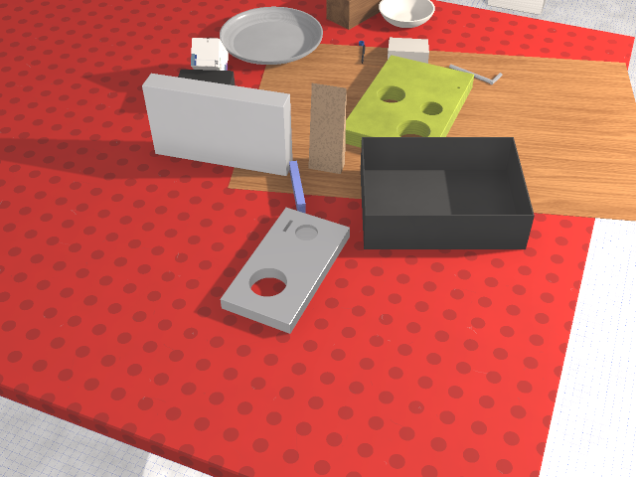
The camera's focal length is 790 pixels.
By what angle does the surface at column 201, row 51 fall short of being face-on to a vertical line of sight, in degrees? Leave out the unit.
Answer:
42
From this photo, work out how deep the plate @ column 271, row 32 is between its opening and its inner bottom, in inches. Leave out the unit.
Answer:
0.7
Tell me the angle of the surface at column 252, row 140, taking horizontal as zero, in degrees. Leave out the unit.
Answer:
90
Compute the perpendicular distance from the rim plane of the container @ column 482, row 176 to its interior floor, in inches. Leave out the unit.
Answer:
2.4
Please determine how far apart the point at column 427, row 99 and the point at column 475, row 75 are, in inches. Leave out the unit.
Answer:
5.4
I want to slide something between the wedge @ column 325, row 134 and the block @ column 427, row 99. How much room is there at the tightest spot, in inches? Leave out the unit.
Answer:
1.7
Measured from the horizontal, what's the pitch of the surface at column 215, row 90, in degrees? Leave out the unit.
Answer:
1
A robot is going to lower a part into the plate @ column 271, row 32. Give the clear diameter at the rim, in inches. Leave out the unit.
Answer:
7.0
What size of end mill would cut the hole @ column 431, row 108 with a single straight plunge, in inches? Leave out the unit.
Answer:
1.4
